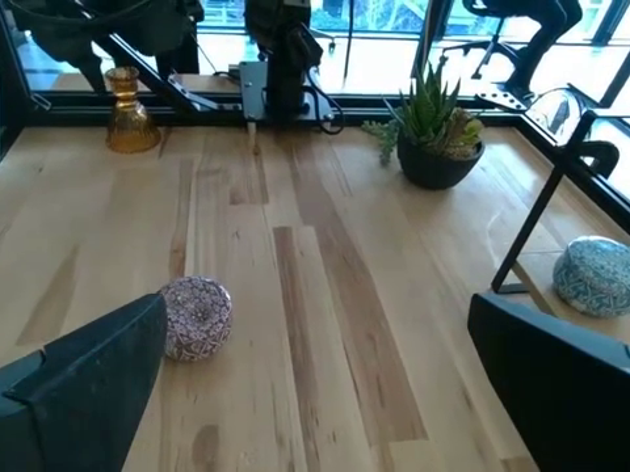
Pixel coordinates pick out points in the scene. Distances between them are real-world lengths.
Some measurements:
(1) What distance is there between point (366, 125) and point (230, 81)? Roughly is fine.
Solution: I get 25 centimetres.
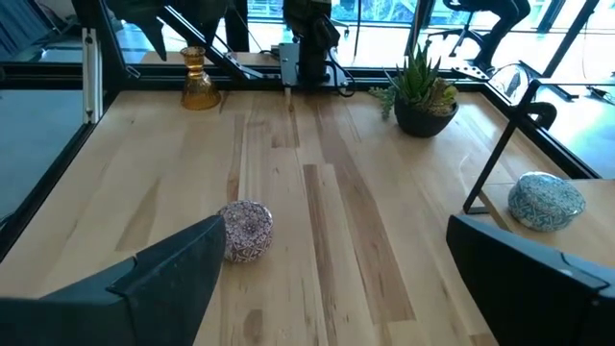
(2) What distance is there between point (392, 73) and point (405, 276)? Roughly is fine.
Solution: I get 47 centimetres.
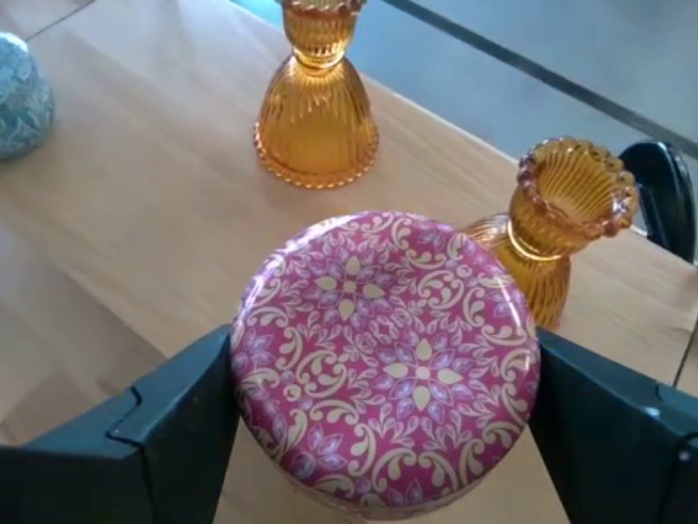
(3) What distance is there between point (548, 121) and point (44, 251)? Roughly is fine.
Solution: I get 153 centimetres.
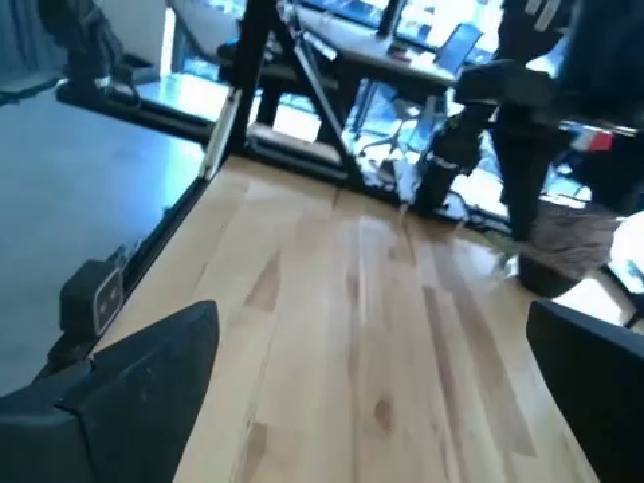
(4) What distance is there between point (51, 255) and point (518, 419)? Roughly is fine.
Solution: I get 171 centimetres.
